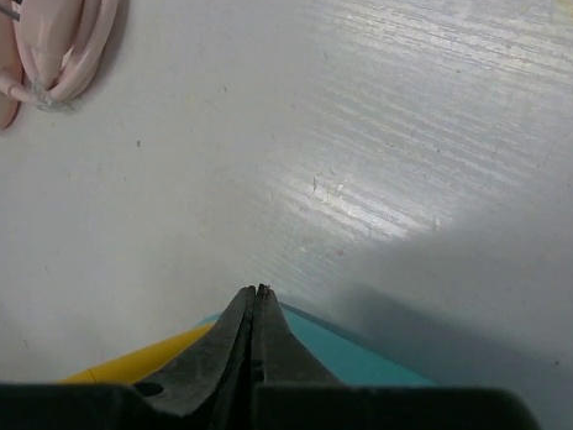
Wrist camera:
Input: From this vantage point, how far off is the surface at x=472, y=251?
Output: The z-distance from the camera to the surface at x=472, y=251 is 14.3cm.
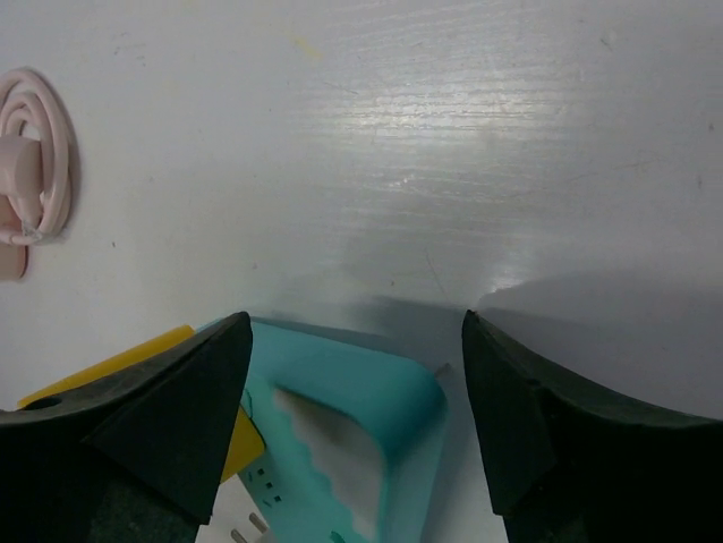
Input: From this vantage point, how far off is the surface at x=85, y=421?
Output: The z-distance from the camera to the surface at x=85, y=421 is 6.6cm.
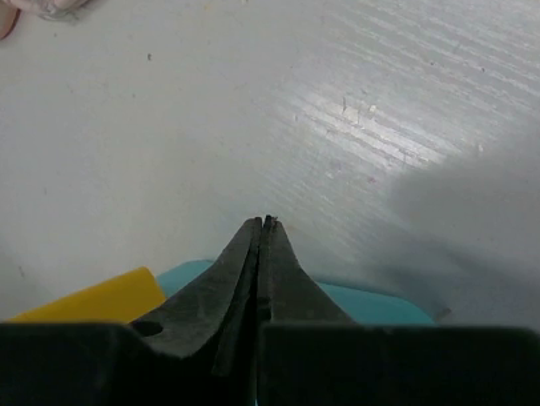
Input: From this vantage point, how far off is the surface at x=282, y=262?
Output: The z-distance from the camera to the surface at x=282, y=262 is 11.0cm.
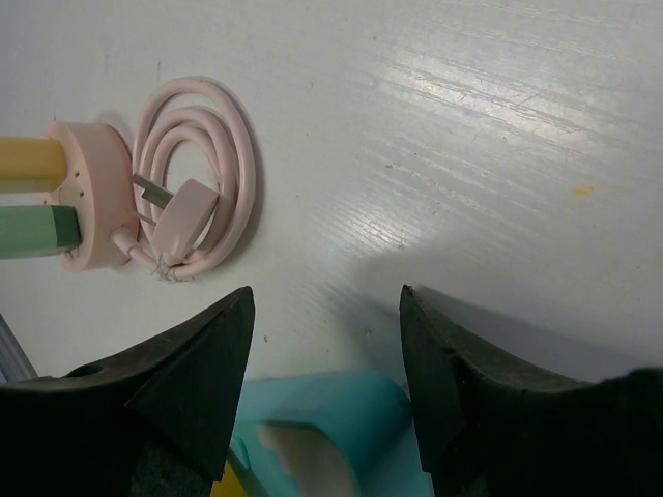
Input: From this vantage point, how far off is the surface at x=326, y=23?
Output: The z-distance from the camera to the surface at x=326, y=23 is 15.4cm.
